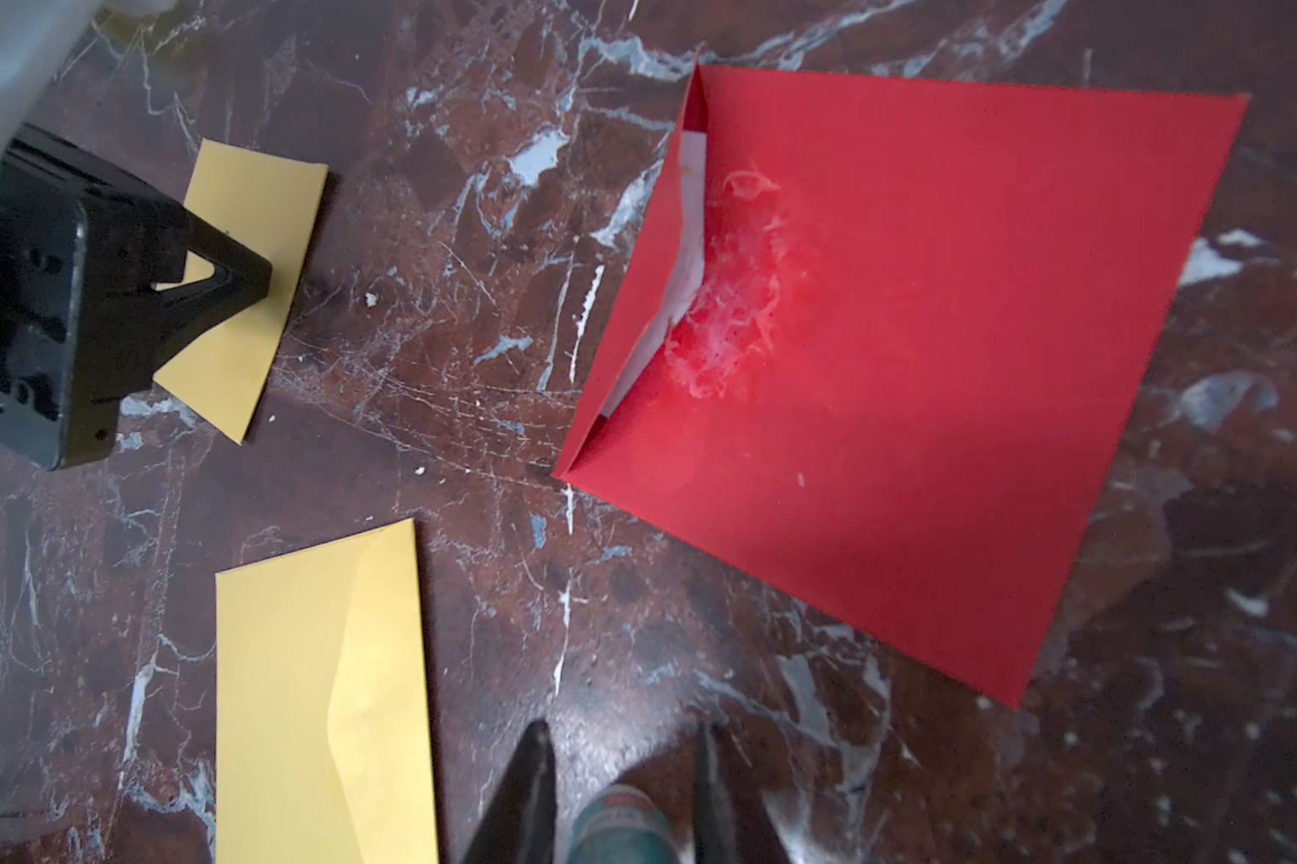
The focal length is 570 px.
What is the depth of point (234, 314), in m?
0.224
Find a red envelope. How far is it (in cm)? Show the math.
Position in the image: (925, 369)
Edge pixels: (646, 217), (1133, 402)
Size in the image = sqrt((1133 - 646)^2 + (402 - 217)^2) = 521 px
Actual size ≈ 10.9 cm
Depth = focal length * actual size / size in the image = 570 * 10.9 / 521 = 11.9 cm
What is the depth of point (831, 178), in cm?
13.2
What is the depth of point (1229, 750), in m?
0.092
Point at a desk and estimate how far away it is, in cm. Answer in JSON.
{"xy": [486, 350], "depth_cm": 17.7}
